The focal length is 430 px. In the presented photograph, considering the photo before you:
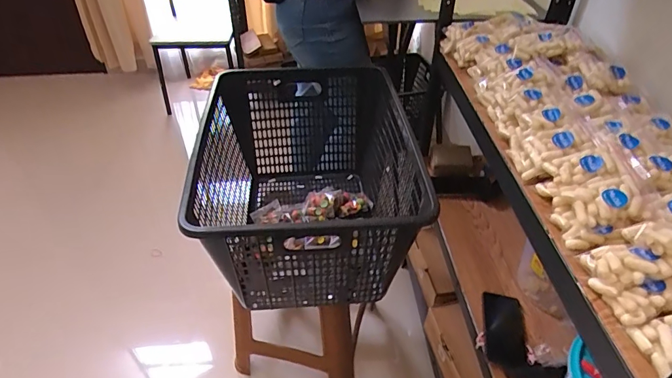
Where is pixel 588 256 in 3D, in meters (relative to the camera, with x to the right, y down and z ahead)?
(0.306, 0.081, 0.524)

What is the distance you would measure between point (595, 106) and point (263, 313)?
1.117m

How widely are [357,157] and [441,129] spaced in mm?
945

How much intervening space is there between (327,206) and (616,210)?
68.4 cm

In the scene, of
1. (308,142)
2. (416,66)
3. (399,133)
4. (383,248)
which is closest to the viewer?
(383,248)

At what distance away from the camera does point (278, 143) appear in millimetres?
1226

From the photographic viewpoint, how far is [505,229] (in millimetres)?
1071

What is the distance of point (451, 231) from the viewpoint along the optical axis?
1082 mm

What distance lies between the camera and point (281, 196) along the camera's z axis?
3.944 ft

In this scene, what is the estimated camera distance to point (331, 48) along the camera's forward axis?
129.4cm

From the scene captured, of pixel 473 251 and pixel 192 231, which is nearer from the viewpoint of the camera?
pixel 192 231

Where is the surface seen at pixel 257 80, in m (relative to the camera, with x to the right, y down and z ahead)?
(-0.204, -0.282, 1.116)

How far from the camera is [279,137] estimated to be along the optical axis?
3.996 feet

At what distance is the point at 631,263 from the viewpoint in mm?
482

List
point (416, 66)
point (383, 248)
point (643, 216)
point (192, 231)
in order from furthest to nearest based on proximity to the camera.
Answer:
point (416, 66) > point (383, 248) > point (192, 231) > point (643, 216)

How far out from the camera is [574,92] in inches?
29.65

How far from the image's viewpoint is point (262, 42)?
244.2 centimetres

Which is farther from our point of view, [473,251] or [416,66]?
[416,66]

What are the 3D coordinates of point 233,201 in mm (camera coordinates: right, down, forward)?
(-251, 30, 1058)

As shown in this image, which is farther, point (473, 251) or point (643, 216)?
point (473, 251)

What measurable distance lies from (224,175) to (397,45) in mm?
1362

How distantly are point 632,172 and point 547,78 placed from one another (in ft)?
0.882

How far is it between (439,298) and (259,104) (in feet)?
2.466
